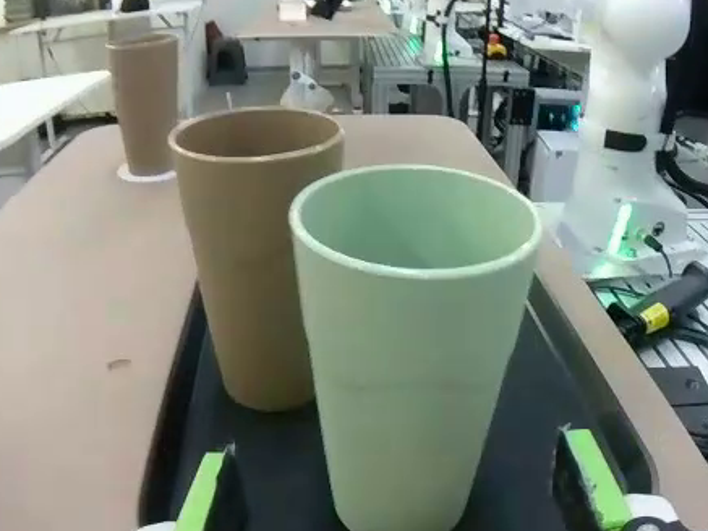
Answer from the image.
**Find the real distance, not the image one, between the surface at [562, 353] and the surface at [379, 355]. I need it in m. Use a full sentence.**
The distance of the surface at [562, 353] from the surface at [379, 355] is about 0.219 m.

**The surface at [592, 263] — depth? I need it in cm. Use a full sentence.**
Looking through the camera, the surface at [592, 263] is about 71.5 cm away.

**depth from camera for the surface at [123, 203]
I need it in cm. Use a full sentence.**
Relative to the camera, the surface at [123, 203] sits at a depth of 58.2 cm.

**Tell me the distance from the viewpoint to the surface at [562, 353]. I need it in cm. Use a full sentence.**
From the lens, the surface at [562, 353] is about 35.8 cm away.

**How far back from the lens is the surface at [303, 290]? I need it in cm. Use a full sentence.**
Measured from the camera, the surface at [303, 290] is 19.4 cm away.

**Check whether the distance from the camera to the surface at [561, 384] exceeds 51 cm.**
no

